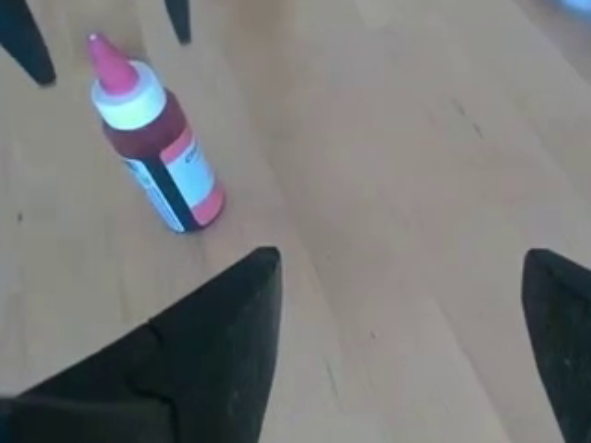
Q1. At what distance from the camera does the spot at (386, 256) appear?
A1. 29.4 cm

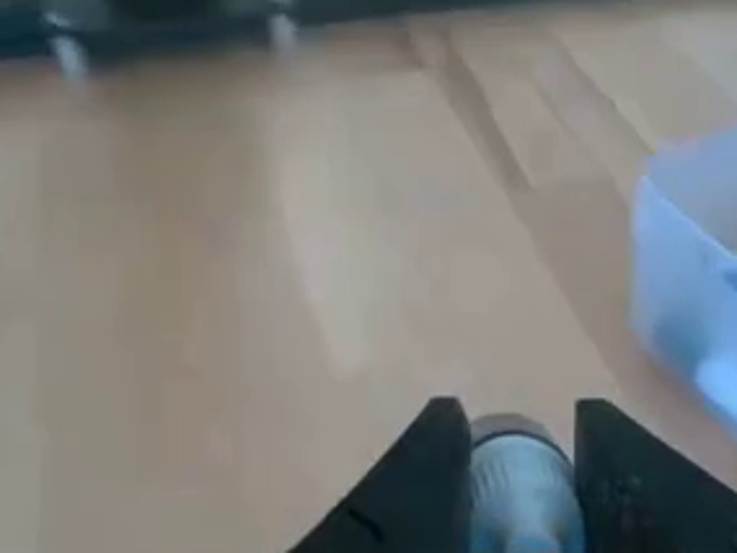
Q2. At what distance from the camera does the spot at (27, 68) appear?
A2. 43.9 cm

